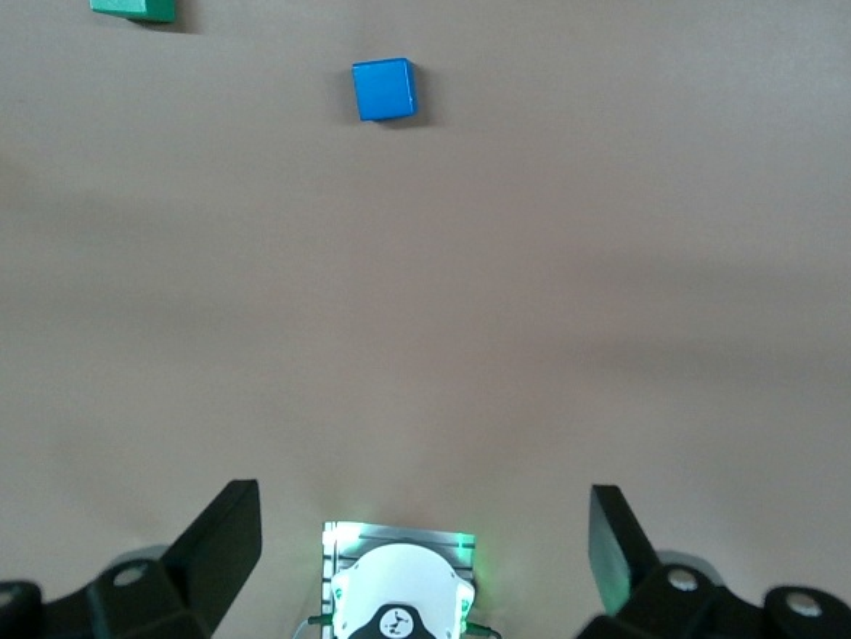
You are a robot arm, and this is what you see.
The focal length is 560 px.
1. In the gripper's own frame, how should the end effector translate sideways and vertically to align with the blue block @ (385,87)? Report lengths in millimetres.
Left: 61 millimetres, up: 204 millimetres
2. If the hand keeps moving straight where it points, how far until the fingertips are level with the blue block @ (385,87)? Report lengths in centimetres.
37.2 centimetres
